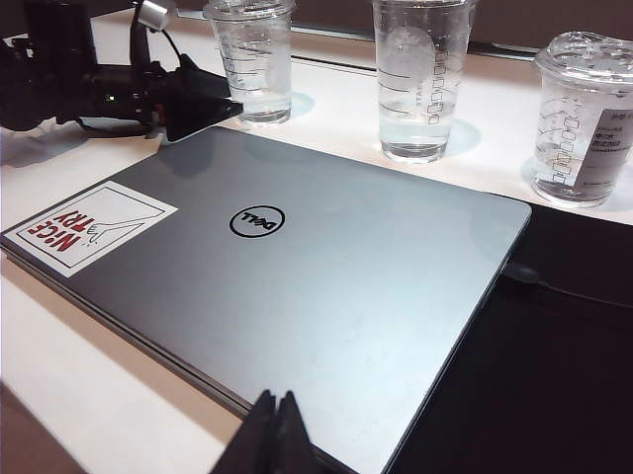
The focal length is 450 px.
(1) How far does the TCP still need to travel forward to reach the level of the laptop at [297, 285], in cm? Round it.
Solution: 15
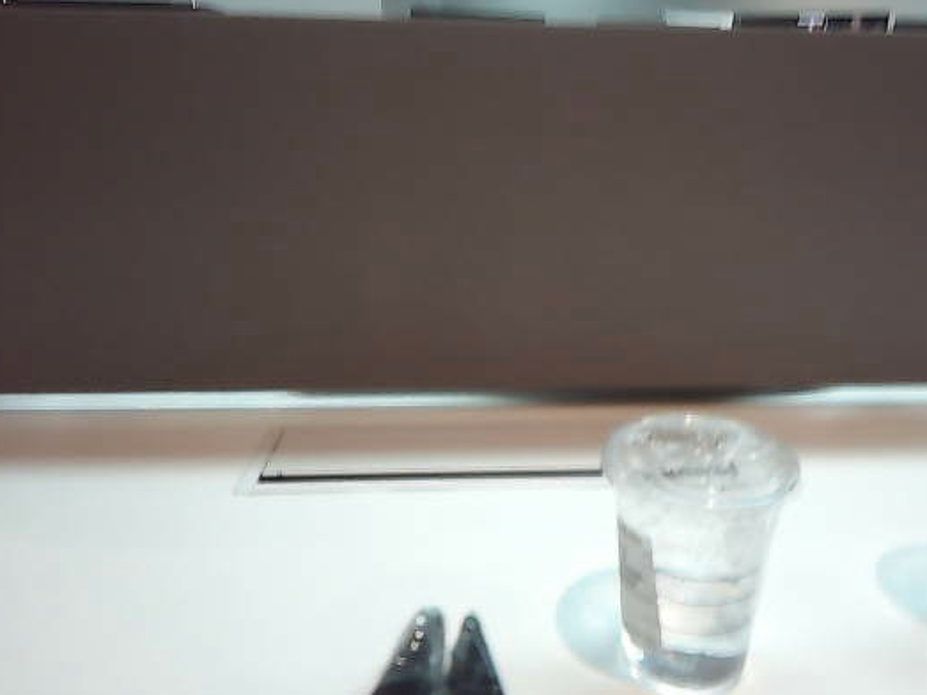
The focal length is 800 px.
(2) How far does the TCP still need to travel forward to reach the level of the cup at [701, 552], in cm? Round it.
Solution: 22
